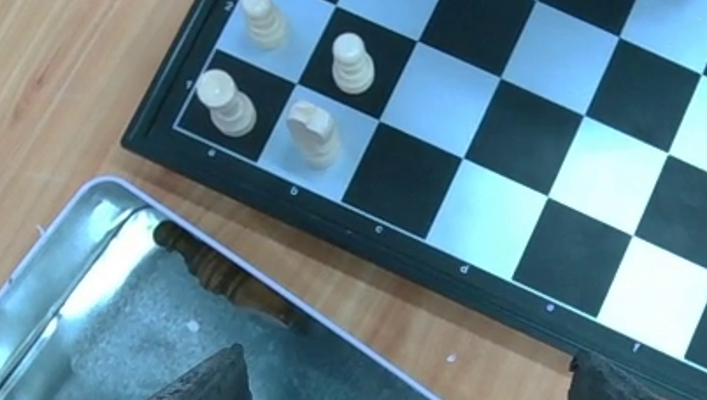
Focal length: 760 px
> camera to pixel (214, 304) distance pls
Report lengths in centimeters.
30.5 centimeters
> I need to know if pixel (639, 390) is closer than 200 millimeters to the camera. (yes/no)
yes
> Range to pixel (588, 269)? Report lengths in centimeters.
28.0 centimeters
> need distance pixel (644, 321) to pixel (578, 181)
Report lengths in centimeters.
5.9 centimeters
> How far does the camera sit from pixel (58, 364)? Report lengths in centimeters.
30.5 centimeters
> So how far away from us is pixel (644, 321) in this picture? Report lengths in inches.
10.8 inches
